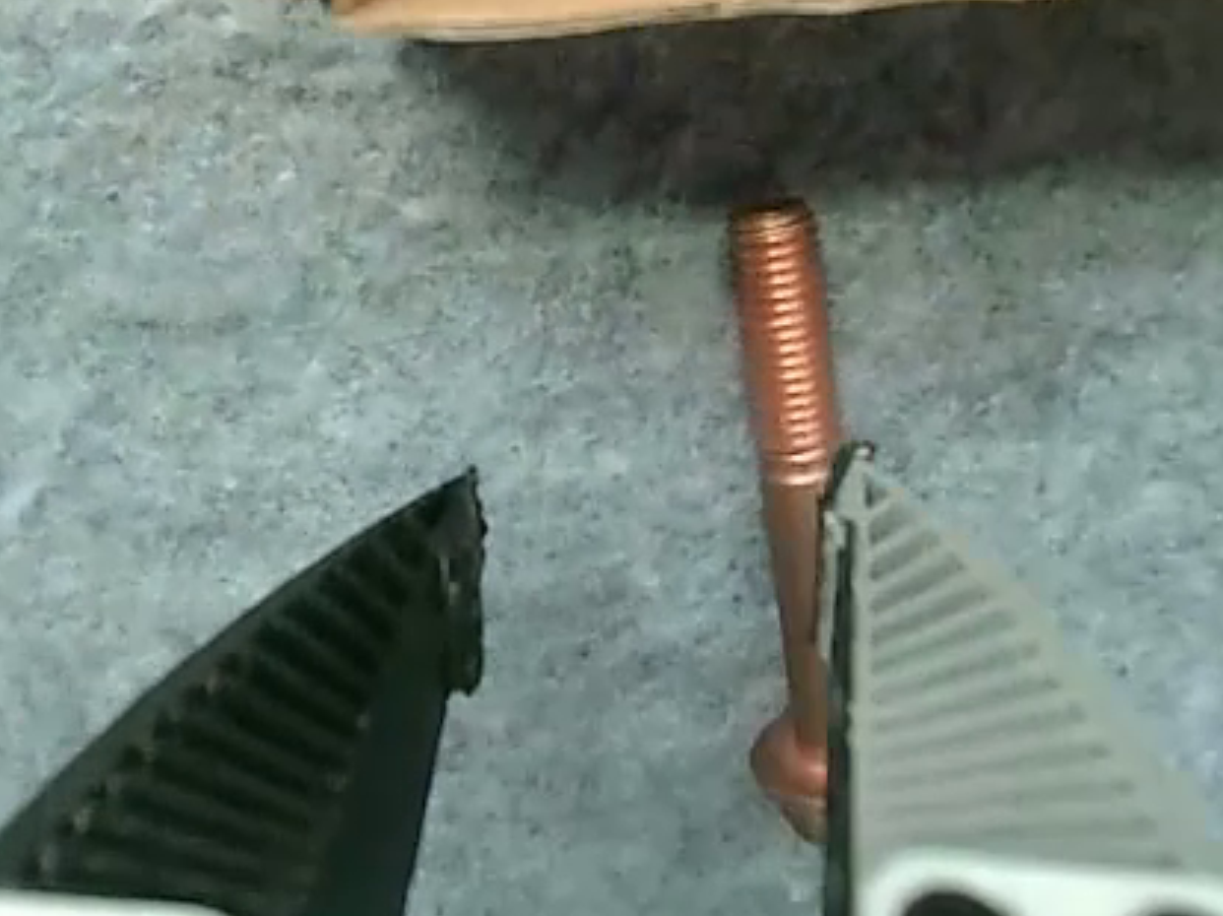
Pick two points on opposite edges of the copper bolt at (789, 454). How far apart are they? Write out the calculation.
Actual size ≈ 8.1 cm
Edge pixels: (780, 205), (805, 834)
Size in pixels = √((805 - 780)² + (834 - 205)²) = 629 px
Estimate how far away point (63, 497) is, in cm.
16.4
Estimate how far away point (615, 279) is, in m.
0.158
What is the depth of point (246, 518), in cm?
16.5
